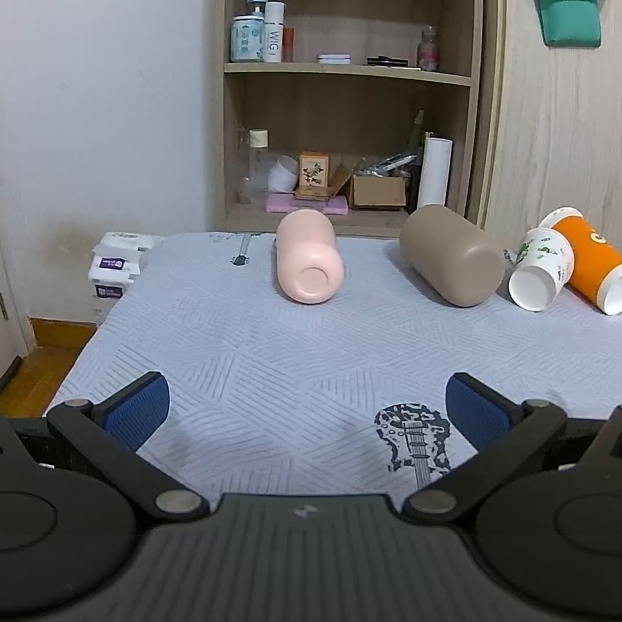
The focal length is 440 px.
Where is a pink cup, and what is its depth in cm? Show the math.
Pixel: (309, 256)
Edge pixels: (275, 258), (340, 255)
Size in pixels = sqrt((340 - 275)^2 + (258 - 255)^2) = 65 px
Physical size: about 5.8 cm
Depth = focal length * physical size / size in pixels = 440 * 5.8 / 65 = 39.3 cm
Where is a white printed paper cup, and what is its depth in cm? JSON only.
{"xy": [540, 268], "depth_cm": 38.2}
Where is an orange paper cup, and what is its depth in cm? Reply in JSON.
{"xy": [594, 259], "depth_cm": 40.7}
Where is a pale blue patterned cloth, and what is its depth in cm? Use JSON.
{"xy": [297, 358], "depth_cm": 32.6}
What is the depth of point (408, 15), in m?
0.892
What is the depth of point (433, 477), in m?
0.224
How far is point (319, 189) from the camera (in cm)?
95.8
